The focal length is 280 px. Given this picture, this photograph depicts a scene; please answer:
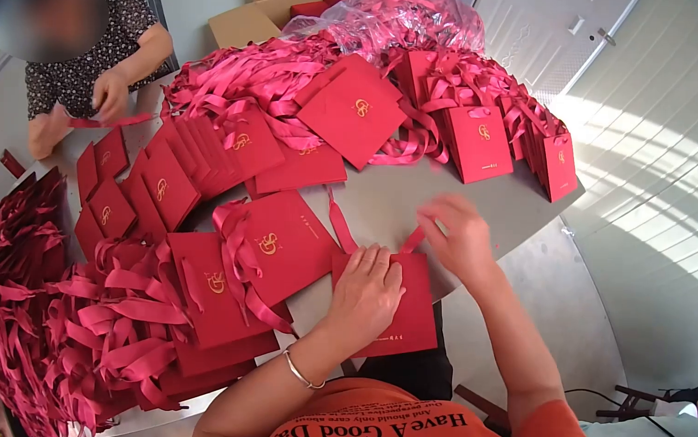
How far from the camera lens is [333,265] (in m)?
0.373

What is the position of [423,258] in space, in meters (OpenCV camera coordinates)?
(0.106, 0.056, 0.392)

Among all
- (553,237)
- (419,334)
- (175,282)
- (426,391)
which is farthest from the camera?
(553,237)

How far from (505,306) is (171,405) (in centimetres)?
40.7

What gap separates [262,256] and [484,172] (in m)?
0.409

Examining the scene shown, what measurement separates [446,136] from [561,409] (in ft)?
1.560

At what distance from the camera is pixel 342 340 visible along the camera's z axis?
30.0 cm

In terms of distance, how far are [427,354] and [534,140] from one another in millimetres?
512

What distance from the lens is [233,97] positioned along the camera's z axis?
0.442m

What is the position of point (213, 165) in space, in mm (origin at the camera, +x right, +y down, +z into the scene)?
(-191, -76, 363)

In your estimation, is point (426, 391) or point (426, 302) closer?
point (426, 302)

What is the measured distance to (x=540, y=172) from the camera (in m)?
0.505

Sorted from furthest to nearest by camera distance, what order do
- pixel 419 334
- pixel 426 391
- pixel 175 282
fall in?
pixel 426 391 > pixel 419 334 > pixel 175 282

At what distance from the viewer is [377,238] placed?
1.521 ft

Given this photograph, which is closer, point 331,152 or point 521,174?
point 331,152

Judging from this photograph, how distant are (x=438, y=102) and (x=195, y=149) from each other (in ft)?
1.380

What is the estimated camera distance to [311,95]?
44.8cm

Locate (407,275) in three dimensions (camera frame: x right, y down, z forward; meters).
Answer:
(0.080, 0.078, 0.377)

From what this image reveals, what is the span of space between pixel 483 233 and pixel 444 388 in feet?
1.236

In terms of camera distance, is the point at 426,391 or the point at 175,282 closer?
the point at 175,282

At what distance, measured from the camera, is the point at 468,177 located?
47.5cm

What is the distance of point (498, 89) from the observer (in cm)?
52.0

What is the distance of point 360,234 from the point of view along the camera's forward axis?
1.495 feet
